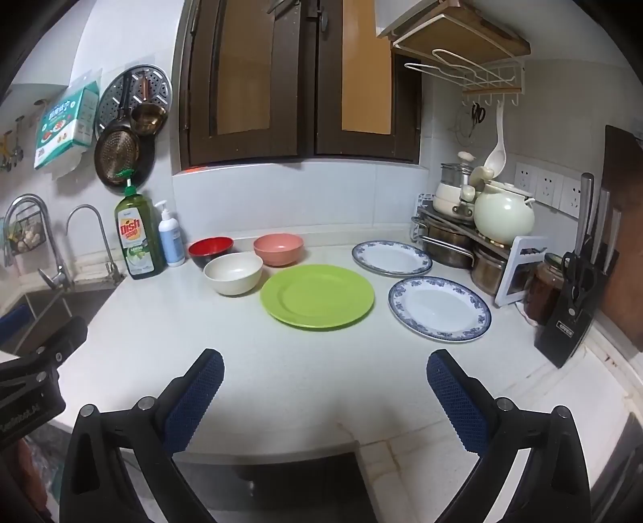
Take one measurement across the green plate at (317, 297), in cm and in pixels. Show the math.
True size ≈ 21.3 cm
Opposite edges: (259, 297), (374, 297)
Size in pixels = 374 - 259 = 115 px
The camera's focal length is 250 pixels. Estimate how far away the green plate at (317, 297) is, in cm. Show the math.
Distance from the camera = focal length * true size / size in pixels = 250 * 21.3 / 115 = 46.3 cm
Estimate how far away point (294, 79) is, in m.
0.456
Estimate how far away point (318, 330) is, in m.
0.401
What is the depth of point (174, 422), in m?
0.060
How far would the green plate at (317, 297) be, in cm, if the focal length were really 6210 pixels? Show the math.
Distance from the camera = focal length * true size / size in pixels = 6210 * 21.3 / 115 = 1150.2 cm
